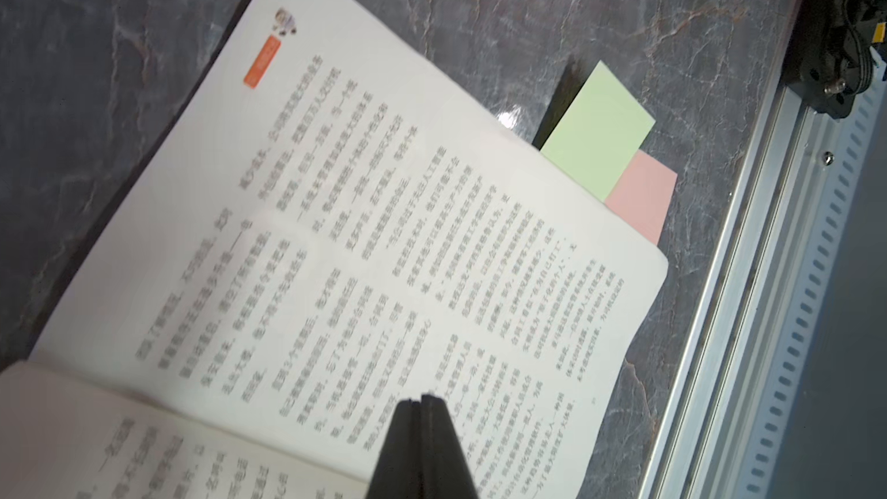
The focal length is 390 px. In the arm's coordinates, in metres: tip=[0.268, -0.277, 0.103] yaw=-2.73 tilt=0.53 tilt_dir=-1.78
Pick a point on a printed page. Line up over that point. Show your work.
Printed page: pixel (58, 462)
Where the gripper would land: (360, 306)
Error right in the picture ≈ -0.101 m
Error up in the picture ≈ -0.030 m
Picture right, in the arm's axes = (cos(yaw), sin(yaw)) = (cos(-2.73), sin(-2.73)) = (-0.916, -0.400)
Picture up, in the arm's axes = (-sin(yaw), cos(yaw)) = (0.400, -0.916)
Move = error right × picture right + error up × picture up = -0.101 × (-0.916, -0.400) + (-0.030) × (0.400, -0.916) = (0.081, 0.068) m
Goal = tip + move = (0.268, -0.277) + (0.081, 0.068) = (0.349, -0.209) m
Distance to move = √(0.081² + 0.068²) = 0.106 m
Lined up before moving (within 0.02 m)? 0.106 ≥ 0.02, so no
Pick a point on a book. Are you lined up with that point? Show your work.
Book: pixel (346, 253)
Where the gripper would land: (360, 306)
Error right in the picture ≈ -0.006 m
Error up in the picture ≈ 0.022 m
Picture right, in the arm's axes = (cos(yaw), sin(yaw)) = (cos(-2.73), sin(-2.73)) = (-0.916, -0.400)
Picture up, in the arm's axes = (-sin(yaw), cos(yaw)) = (0.400, -0.916)
Move = error right × picture right + error up × picture up = -0.006 × (-0.916, -0.400) + 0.022 × (0.400, -0.916) = (0.014, -0.018) m
Goal = tip + move = (0.268, -0.277) + (0.014, -0.018) = (0.282, -0.295) m
Distance to move = √(0.014² + (-0.018)²) = 0.023 m
Lined up (within 0.02 m)? 0.023 ≥ 0.02, so no
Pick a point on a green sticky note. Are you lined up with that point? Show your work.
Green sticky note: pixel (599, 133)
Where the gripper would land: (360, 306)
Error right in the picture ≈ 0.133 m
Error up in the picture ≈ 0.076 m
Picture right, in the arm's axes = (cos(yaw), sin(yaw)) = (cos(-2.73), sin(-2.73)) = (-0.916, -0.400)
Picture up, in the arm's axes = (-sin(yaw), cos(yaw)) = (0.400, -0.916)
Move = error right × picture right + error up × picture up = 0.133 × (-0.916, -0.400) + 0.076 × (0.400, -0.916) = (-0.091, -0.123) m
Goal = tip + move = (0.268, -0.277) + (-0.091, -0.123) = (0.177, -0.400) m
Distance to move = √((-0.091)² + (-0.123)²) = 0.153 m
Lined up (within 0.02 m)? 0.153 ≥ 0.02, so no
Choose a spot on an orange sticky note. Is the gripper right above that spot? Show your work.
Orange sticky note: pixel (638, 201)
Where the gripper would land: (360, 306)
Error right in the picture ≈ 0.171 m
Error up in the picture ≈ 0.040 m
Picture right, in the arm's axes = (cos(yaw), sin(yaw)) = (cos(-2.73), sin(-2.73)) = (-0.916, -0.400)
Picture up, in the arm's axes = (-sin(yaw), cos(yaw)) = (0.400, -0.916)
Move = error right × picture right + error up × picture up = 0.171 × (-0.916, -0.400) + 0.040 × (0.400, -0.916) = (-0.141, -0.105) m
Goal = tip + move = (0.268, -0.277) + (-0.141, -0.105) = (0.127, -0.382) m
Distance to move = √((-0.141)² + (-0.105)²) = 0.176 m
Lined up (within 0.02 m)? 0.176 ≥ 0.02, so no
